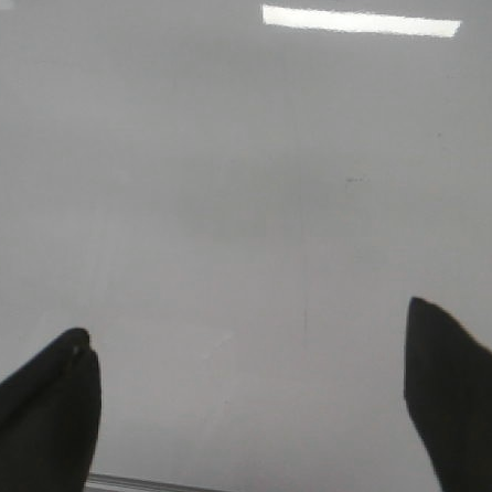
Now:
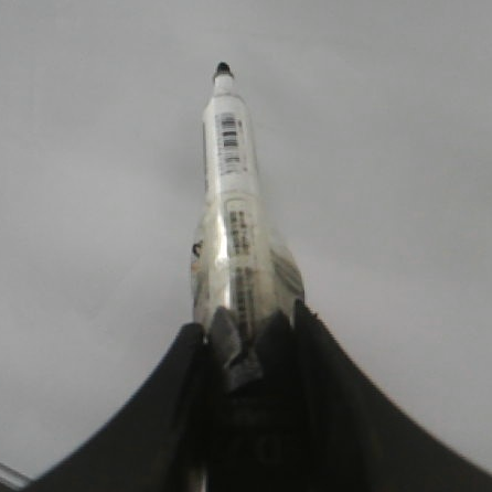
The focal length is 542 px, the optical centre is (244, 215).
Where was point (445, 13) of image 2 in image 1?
out of view
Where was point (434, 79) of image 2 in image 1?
out of view
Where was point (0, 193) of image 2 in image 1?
out of view
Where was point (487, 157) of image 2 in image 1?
[210, 40]
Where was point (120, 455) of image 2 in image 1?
on the gripper
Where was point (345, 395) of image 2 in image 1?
on the gripper
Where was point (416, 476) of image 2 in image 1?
on the gripper
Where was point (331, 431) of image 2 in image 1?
on the gripper
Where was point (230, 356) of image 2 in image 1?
on the gripper
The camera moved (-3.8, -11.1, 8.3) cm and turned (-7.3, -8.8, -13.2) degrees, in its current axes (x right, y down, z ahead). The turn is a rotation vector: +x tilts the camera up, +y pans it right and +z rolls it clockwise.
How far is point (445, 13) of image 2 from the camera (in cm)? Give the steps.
Same point in image 1: out of view, so can't triangulate
Depth ~ 19.4 cm
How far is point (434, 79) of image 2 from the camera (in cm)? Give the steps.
Same point in image 1: out of view, so can't triangulate
Depth ~ 20.3 cm
